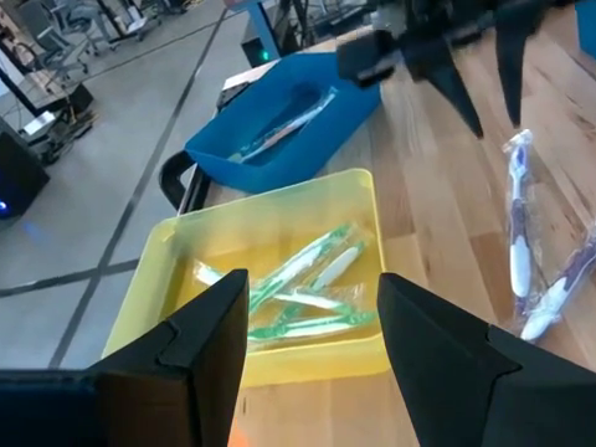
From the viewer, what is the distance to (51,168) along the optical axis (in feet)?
11.115

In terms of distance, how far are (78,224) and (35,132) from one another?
5.311 ft

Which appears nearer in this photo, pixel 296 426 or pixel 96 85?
pixel 296 426

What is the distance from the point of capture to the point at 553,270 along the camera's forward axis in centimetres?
32.5

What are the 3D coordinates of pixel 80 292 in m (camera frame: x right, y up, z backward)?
(-1.125, -0.356, -2.010)

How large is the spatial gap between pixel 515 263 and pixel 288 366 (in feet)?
0.669

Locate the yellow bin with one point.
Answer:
[253,312]

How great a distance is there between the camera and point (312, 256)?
1.341 ft

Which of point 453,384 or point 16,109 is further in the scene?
point 16,109

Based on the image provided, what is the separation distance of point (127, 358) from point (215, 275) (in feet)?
1.223

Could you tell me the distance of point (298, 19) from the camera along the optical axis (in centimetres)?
259.4

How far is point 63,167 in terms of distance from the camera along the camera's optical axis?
3.314 m

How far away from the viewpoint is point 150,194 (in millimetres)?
2456

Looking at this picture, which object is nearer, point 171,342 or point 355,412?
point 171,342

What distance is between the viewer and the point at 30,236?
104.70 inches

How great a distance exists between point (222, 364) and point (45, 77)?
5480 millimetres

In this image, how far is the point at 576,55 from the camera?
0.501 meters

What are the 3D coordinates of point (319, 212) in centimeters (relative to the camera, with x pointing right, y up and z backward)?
(2.3, 1.1, -43.9)
